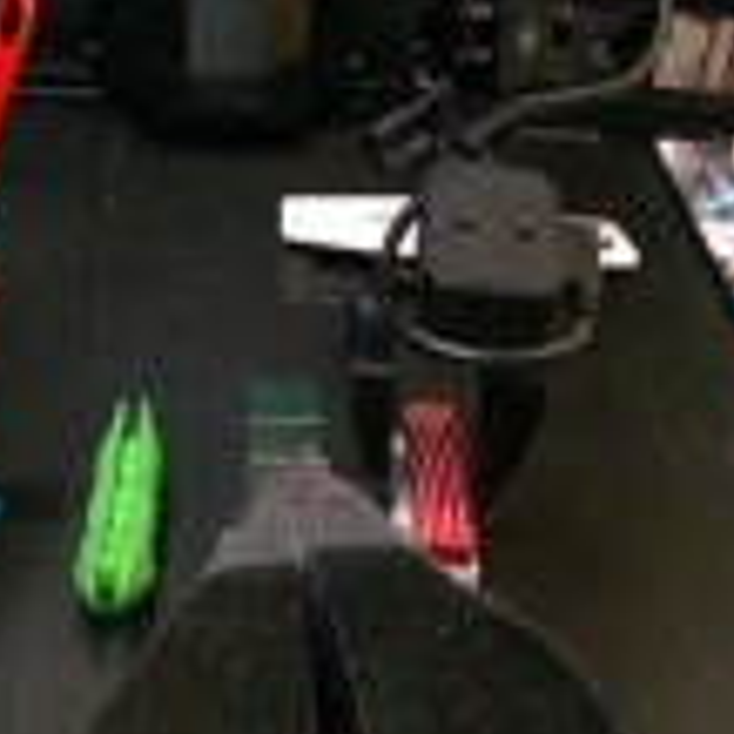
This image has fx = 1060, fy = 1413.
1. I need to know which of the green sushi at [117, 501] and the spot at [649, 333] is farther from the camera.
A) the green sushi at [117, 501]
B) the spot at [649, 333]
B)
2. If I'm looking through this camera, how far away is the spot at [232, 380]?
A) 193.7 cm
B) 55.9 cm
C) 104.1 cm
B)
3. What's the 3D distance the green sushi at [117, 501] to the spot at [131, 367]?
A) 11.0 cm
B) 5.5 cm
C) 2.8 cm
A)
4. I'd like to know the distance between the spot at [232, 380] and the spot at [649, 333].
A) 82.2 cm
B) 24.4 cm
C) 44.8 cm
B)
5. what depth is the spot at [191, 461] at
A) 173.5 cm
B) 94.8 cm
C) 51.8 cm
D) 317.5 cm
C)
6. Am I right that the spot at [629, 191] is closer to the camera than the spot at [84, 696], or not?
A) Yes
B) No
B)
